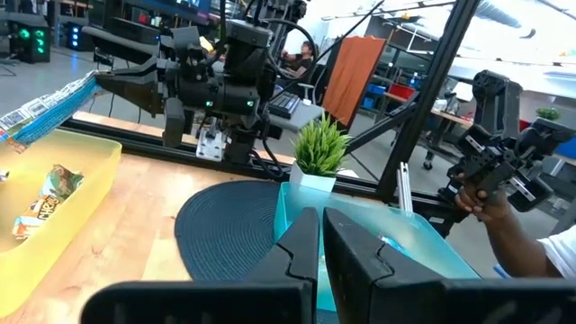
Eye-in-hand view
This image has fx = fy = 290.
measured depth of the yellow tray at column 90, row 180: 311 mm.
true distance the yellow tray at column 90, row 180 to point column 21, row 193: 123 mm.
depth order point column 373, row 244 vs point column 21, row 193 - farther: Point column 21, row 193.
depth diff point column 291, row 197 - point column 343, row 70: -4450 mm.
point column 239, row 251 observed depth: 378 mm.
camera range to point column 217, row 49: 386 mm.
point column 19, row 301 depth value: 234 mm.
